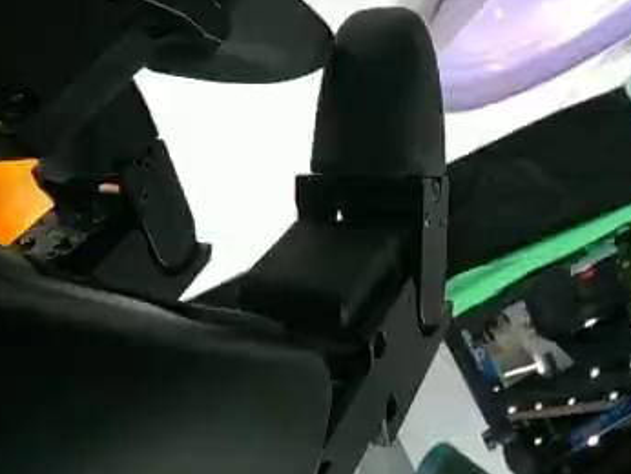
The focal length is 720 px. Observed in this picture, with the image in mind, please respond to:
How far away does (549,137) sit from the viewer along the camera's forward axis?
97.0cm

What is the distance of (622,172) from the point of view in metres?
0.979

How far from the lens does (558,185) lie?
37.85 inches

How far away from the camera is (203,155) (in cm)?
32.0

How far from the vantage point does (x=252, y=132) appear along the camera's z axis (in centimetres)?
32.0

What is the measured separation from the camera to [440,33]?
27.1cm

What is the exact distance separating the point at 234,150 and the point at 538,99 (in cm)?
31.6

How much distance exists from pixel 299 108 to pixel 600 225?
0.798 m

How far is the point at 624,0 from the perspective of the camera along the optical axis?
367mm

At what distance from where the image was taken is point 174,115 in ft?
0.900

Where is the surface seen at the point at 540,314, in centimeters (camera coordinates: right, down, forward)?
(119.5, 40.7, 380.1)

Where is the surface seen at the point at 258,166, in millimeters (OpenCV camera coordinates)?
(-29, -36, 364)

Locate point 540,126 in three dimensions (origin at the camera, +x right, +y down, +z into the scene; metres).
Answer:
(0.311, -0.153, 0.970)

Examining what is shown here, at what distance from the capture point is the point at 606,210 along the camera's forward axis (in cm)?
96.6
